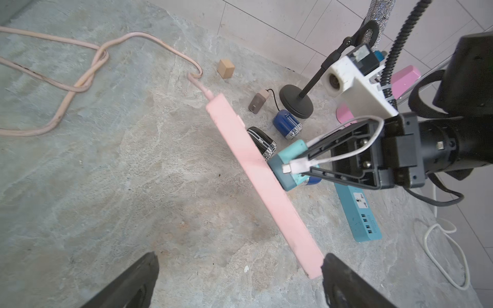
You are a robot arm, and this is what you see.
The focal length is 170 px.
Query: Which way is the brown adapter from the hand, and how far along each of the hand's axes? I need it in cm.
Result: 4.1 to the right, 2.8 up, 34.7 forward
Query: gripper pushed 20 centimetres where it points... still short of the loose connector?
Result: No.
Query: What's the along-axis gap between the gripper tips and the pink power strip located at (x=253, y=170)? I need it in cm. Leave out the unit.
Result: 10.9
Query: The loose connector right of the gripper?
Result: Yes.
Query: Gripper aimed at the pink power strip, within 3.8 centimetres?
Result: Yes.
